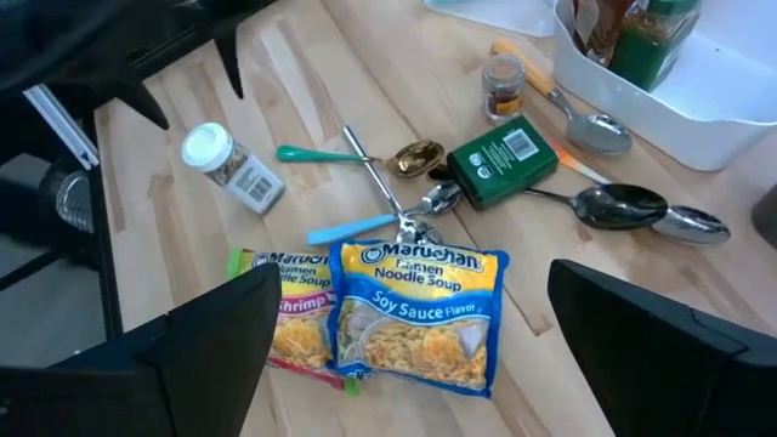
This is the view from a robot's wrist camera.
The left/right displacement of the green box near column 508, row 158 relative to the tool tip is 96 mm to the right.
The horizontal offset in the image from the tool tip to the small spice jar near column 503, row 68 is 95 mm to the right.
The distance between the camera and the green box comes out to 350 mm.
